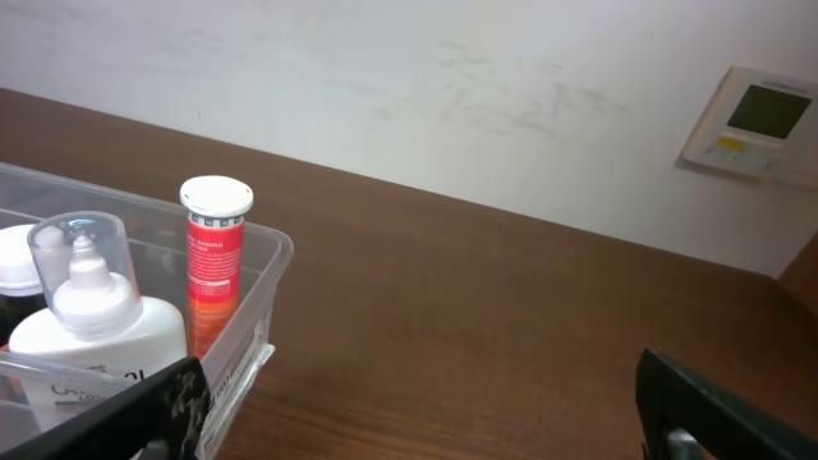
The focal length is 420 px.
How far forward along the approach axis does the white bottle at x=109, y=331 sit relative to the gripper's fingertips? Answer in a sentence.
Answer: The approach-axis offset between the TCP and the white bottle at x=109, y=331 is 6.1cm.
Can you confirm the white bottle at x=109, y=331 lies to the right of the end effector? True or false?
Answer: False.
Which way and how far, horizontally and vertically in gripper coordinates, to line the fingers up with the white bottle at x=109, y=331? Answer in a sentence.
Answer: In the tool frame, pointing the fingers straight at the white bottle at x=109, y=331 calls for a shift of 12.0cm to the left and 3.6cm down.
